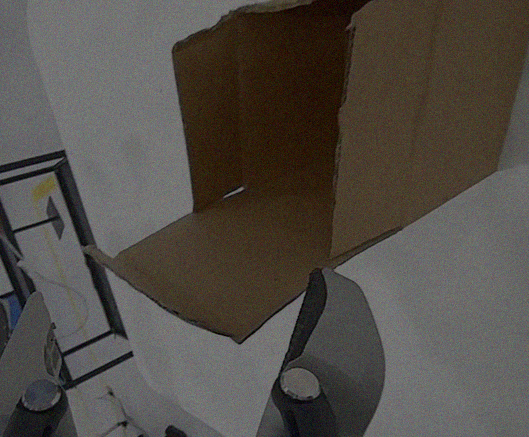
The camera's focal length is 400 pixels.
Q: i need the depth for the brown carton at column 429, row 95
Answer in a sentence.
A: From the viewpoint of this photo, the brown carton at column 429, row 95 is 5.8 inches away.
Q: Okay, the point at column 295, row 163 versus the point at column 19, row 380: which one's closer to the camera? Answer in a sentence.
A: Comparing the point at column 295, row 163 and the point at column 19, row 380, the smaller distance from the camera belongs to the point at column 19, row 380.
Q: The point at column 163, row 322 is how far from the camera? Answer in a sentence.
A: The camera sees the point at column 163, row 322 at a depth of 21.2 inches.
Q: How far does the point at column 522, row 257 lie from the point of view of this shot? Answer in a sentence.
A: From the lens, the point at column 522, row 257 is about 8.1 inches away.
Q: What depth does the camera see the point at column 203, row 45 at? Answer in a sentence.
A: The distance between the lens and the point at column 203, row 45 is 6.9 inches.
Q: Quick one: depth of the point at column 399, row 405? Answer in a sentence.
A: The scene depth at the point at column 399, row 405 is 11.0 inches.
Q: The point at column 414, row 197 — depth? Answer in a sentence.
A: In camera coordinates, the point at column 414, row 197 has a depth of 6.3 inches.
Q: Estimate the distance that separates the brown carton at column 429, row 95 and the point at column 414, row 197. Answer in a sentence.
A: The distance separating the brown carton at column 429, row 95 and the point at column 414, row 197 is roughly 1.4 inches.
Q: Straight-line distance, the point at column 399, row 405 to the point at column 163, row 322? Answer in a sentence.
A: The point at column 399, row 405 and the point at column 163, row 322 are 13.9 inches apart.
